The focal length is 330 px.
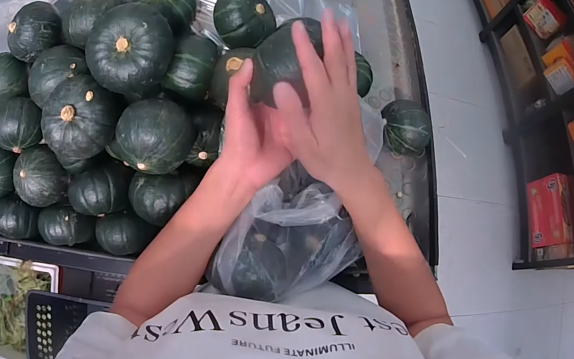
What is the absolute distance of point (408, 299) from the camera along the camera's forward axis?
1.052 feet

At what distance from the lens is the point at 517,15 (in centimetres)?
154.6

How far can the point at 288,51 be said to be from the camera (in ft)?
0.890

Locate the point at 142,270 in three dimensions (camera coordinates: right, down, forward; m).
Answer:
(-0.153, 0.094, 0.319)

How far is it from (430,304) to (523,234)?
1.716m

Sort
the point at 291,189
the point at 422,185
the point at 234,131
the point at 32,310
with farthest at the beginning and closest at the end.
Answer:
1. the point at 32,310
2. the point at 422,185
3. the point at 291,189
4. the point at 234,131

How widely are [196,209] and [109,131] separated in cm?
14.1

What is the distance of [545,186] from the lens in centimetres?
134.3

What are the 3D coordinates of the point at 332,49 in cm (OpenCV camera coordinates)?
(3.8, -10.9, 26.4)

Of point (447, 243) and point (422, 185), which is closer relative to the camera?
point (422, 185)

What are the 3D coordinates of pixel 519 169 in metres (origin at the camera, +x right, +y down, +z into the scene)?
(1.344, -0.093, 1.584)

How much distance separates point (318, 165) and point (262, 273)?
0.121 m

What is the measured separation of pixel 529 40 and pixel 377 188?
1978 millimetres

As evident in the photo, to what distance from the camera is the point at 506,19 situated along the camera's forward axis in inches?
64.73

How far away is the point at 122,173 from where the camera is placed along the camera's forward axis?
38.5cm

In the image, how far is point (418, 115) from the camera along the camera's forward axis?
500 mm

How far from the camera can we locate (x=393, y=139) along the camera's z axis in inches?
19.78

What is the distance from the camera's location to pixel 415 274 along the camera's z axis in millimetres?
321

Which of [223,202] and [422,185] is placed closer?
[223,202]

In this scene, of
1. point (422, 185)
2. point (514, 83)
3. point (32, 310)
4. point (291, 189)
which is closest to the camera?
point (291, 189)

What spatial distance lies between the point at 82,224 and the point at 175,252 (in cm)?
18.6

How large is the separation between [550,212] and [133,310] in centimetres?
179.0

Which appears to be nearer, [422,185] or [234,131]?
[234,131]
